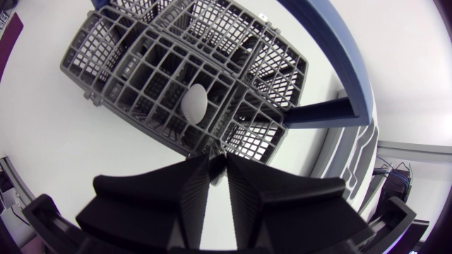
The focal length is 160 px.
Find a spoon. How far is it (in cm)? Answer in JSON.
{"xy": [194, 104], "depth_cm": 9.6}
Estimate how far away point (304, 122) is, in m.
0.11
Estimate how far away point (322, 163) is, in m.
0.28
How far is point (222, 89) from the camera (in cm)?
13.2
